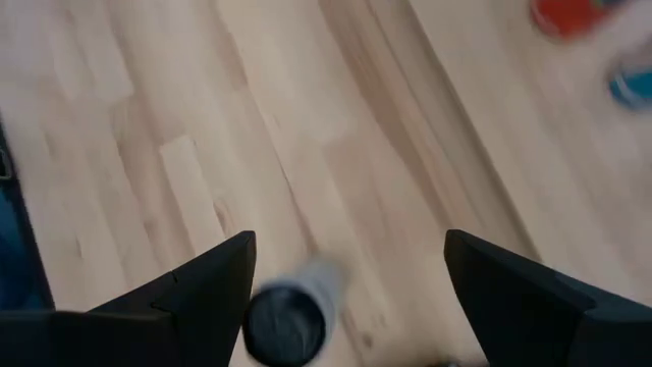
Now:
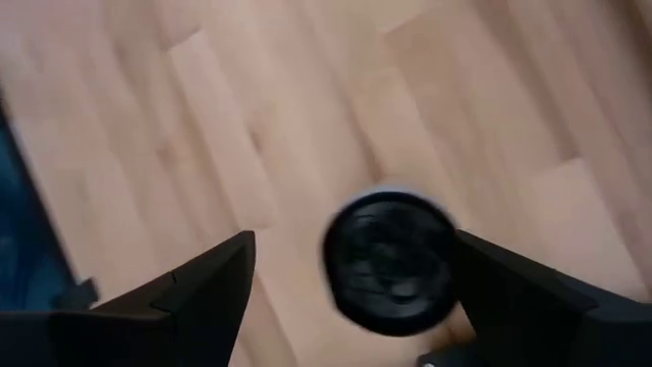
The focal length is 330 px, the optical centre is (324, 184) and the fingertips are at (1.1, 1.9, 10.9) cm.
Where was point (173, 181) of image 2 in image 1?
[154, 248]
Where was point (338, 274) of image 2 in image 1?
[253, 331]
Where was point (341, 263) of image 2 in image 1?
[257, 323]
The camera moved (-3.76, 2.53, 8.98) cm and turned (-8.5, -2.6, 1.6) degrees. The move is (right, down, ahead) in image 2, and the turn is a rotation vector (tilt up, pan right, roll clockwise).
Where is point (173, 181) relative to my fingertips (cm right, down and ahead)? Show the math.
Same point in image 1: (154, 248)
Lens distortion: small
With the camera's turn undone = (154, 248) rotated by (8.5, 2.6, -1.6) degrees = (176, 202)
Shift in y = 202 - 181 = 21 px
Pixels from centre = 202 - 184 = 18 px
Depth = (focal length * move down - pixels from centre * move ahead) / shift = (330 * 2.53 - 18 * 8.98) / 21 = (834.9 - 161.64) / 21 = 673.26 / 21 = 32.1 cm
Right of the camera = (x - centre x) * depth / focal length = (173 - 324) * 32.1 / 330 = -14.7 cm
Down from the camera = (y - centre y) * depth / focal length = (181 - 184) * 32.1 / 330 = -0.3 cm
From the fingertips = (right, down, depth) - fingertips = (-14.7, -0.3, 32.1) - (1.1, 1.9, 10.9) = (-15.8, -2.2, 21.2) cm
Between the fingers? no
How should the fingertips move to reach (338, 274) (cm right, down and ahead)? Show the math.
Same point in image 1: (253, 331)
Lens distortion: small
With the camera's turn undone = (253, 331) rotated by (8.5, 2.6, -1.6) degrees = (275, 276)
Shift in x = 275 - 338 = -63 px
Pixels from centre = 275 - 324 = -49 px
Depth = (focal length * move right - pixels from centre * move ahead) / shift = (330 * (-3.76) - (-49) * 8.98) / (-63) = (-1240.8 - (-440.02)) / (-63) = -800.78 / (-63) = 12.7 cm
Right of the camera = (x - centre x) * depth / focal length = (338 - 324) * 12.7 / 330 = 0.5 cm
Down from the camera = (y - centre y) * depth / focal length = (274 - 184) * 12.7 / 330 = 3.5 cm
From the fingertips = (right, down, depth) - fingertips = (0.5, 3.5, 12.7) - (1.1, 1.9, 10.9) = (-0.6, 1.6, 1.8) cm
Between the fingers? no
